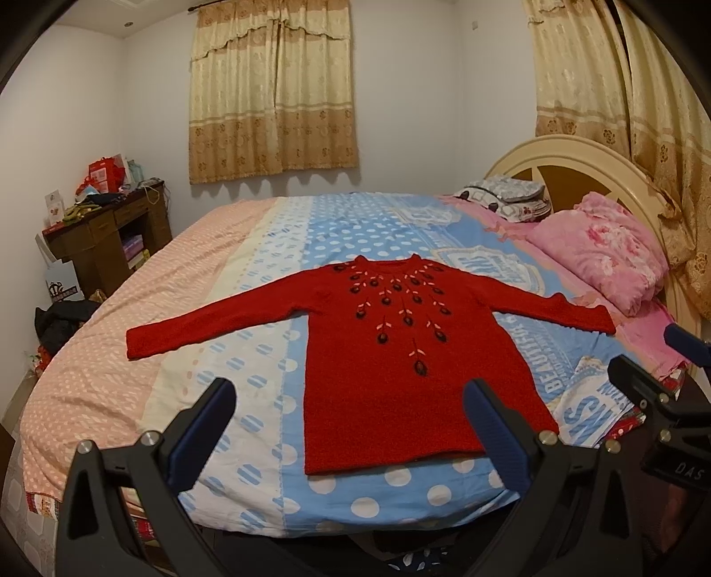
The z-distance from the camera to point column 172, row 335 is 438 mm.
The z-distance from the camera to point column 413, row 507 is 239 mm.
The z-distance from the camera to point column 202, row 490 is 229 mm.
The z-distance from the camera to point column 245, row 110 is 1732 mm.
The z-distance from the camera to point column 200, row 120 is 1705 mm.
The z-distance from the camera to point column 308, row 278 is 618 mm.
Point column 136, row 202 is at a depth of 1571 mm.
